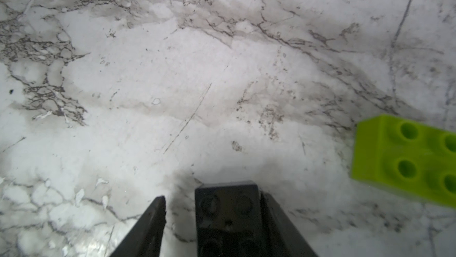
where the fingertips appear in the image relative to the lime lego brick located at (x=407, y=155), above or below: Below.
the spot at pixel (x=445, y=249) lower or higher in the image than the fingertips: Lower.
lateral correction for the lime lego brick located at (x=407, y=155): Right.
